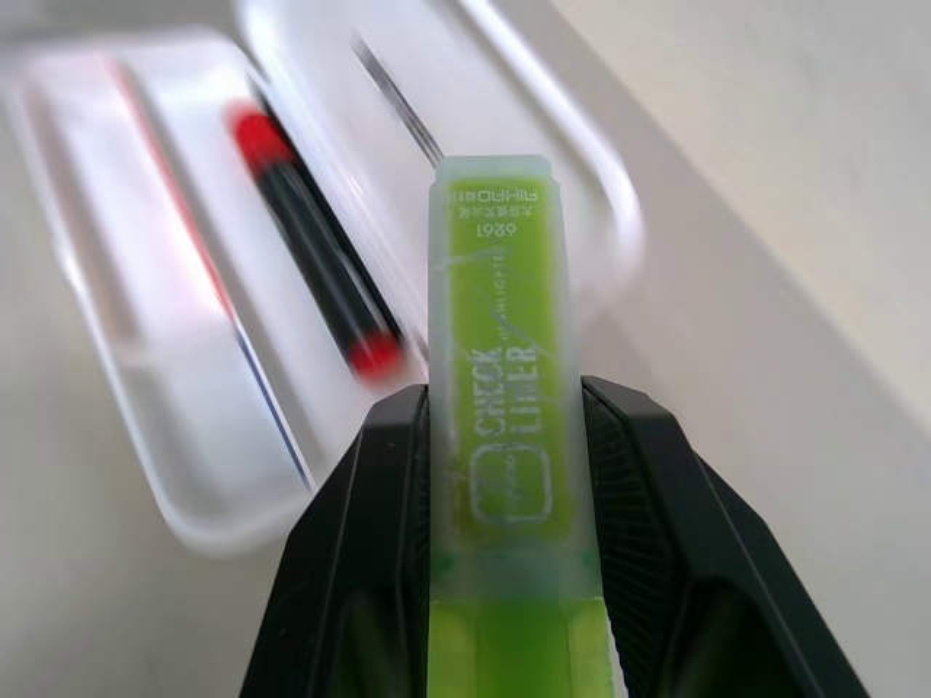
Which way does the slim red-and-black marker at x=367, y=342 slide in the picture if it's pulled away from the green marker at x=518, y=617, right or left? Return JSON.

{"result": "left"}

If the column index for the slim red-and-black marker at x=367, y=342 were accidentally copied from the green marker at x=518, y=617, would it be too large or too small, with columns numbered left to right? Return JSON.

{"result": "too large"}

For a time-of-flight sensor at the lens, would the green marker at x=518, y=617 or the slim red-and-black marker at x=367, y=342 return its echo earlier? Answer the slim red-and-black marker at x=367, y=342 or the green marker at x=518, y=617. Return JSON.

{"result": "the green marker"}

